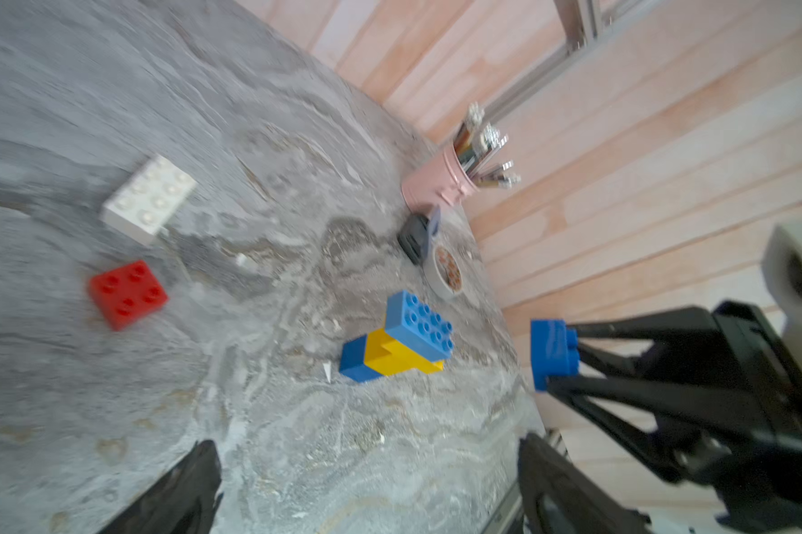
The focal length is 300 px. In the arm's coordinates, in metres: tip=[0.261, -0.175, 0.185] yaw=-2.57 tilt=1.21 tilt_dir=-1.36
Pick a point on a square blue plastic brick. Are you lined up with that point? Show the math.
Square blue plastic brick: at (555, 359)
Where the gripper would land if lowered vertically: (190, 475)
Error right in the image ≈ 0.123 m
Error up in the image ≈ 0.049 m
Image right, in the arm's axes = (cos(yaw), sin(yaw)) = (cos(-2.57), sin(-2.57)) = (-0.841, -0.541)
Image up, in the arm's axes = (-sin(yaw), cos(yaw)) = (0.541, -0.841)
Move = error right × image right + error up × image up = 0.123 × (-0.841, -0.541) + 0.049 × (0.541, -0.841) = (-0.077, -0.108) m
Target = tip + move = (0.261, -0.175) + (-0.077, -0.108) = (0.184, -0.283) m
Length of the move = √((-0.077)² + (-0.108)²) = 0.133 m
Lined up (within 0.02 m)? 0.133 ≥ 0.02, so no
